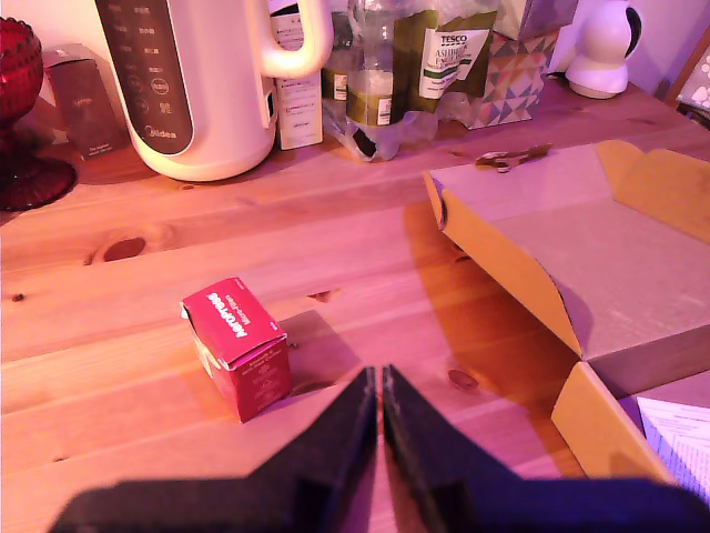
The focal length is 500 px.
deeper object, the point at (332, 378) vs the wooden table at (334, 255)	The wooden table at (334, 255)
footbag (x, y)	Footbag not found
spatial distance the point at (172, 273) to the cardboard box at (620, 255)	15.0 inches
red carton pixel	(236, 345)
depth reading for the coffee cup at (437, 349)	Coffee cup not found
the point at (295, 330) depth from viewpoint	15.6 inches
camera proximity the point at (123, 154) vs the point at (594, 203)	The point at (594, 203)
